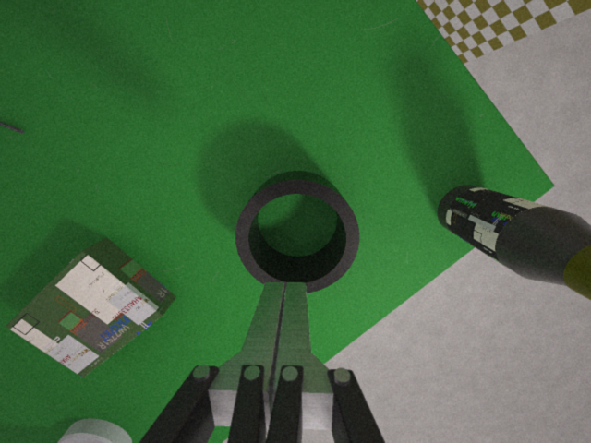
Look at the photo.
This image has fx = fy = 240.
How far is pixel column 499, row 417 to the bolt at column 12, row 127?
Roughly 87.3 in
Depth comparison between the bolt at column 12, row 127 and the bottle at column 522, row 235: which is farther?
The bolt
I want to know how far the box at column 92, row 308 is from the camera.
Roughly 9.2 in
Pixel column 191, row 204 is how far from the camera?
Roughly 9.0 in
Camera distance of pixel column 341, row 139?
Roughly 8.2 in
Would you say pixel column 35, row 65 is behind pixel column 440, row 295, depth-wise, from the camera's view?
No
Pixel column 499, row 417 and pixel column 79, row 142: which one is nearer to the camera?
Pixel column 79, row 142
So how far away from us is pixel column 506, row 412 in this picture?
Roughly 54.7 in
